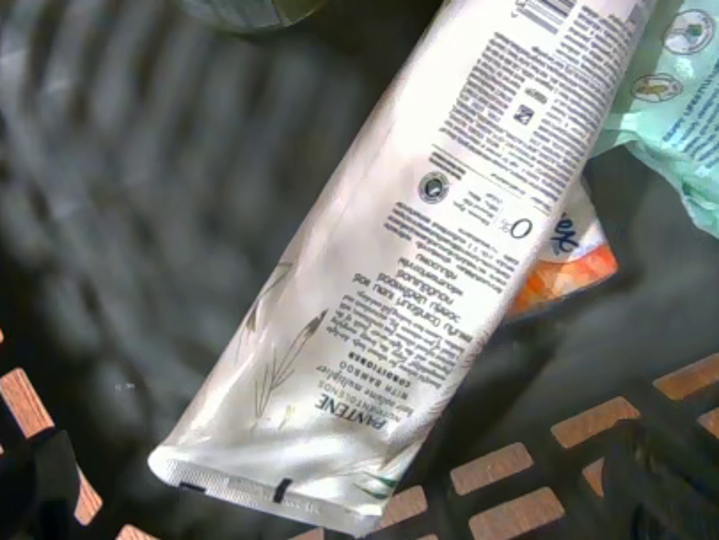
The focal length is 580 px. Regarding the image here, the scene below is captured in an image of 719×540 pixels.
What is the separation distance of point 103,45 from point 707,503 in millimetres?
200

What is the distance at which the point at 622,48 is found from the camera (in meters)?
0.143

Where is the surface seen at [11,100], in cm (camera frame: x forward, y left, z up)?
(18.8, 11.8, 5.7)

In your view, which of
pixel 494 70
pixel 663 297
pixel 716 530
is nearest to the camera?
pixel 716 530

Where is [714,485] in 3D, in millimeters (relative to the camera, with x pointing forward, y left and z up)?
(76, -46, -28)

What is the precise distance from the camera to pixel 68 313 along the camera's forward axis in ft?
0.658

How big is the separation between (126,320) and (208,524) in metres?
0.080

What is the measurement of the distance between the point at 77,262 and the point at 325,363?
0.106 metres

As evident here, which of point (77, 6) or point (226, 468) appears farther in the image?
point (77, 6)

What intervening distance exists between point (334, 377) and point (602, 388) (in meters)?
0.113

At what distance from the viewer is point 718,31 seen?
15.4 centimetres

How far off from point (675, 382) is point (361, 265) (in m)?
0.120

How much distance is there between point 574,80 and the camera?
142mm

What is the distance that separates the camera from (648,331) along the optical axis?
209mm

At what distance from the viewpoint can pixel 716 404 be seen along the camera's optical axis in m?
0.177

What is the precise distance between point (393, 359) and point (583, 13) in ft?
0.320

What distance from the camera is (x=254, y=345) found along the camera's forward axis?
0.147 metres

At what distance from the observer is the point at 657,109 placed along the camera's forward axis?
156 mm

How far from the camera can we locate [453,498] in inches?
7.36

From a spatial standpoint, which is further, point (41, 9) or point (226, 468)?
point (41, 9)

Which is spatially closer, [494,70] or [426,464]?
[494,70]

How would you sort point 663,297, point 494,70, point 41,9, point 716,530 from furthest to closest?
point 663,297, point 41,9, point 494,70, point 716,530

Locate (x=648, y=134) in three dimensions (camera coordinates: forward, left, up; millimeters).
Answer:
(158, -79, 37)
